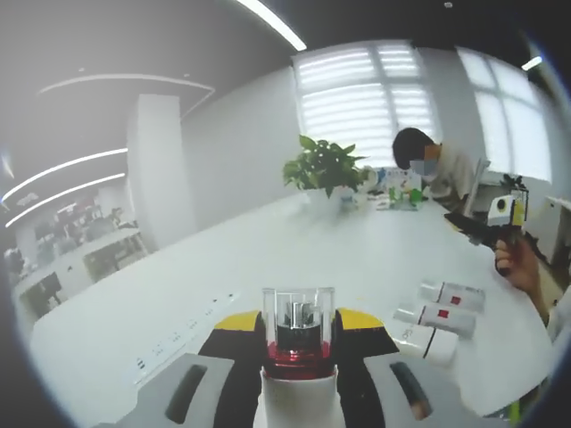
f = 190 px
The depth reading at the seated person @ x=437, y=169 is 0.8 metres.
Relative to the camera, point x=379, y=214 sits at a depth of 0.7 metres.
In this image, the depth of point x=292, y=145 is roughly 2.3 metres.
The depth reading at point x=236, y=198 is 2.9 metres.
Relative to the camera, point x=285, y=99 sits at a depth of 2.1 metres.
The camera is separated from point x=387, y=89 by 1.6 metres.
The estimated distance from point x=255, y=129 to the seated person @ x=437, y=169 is 2.4 metres.
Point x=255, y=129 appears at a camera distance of 2.4 metres.
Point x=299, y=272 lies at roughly 0.4 metres from the camera.
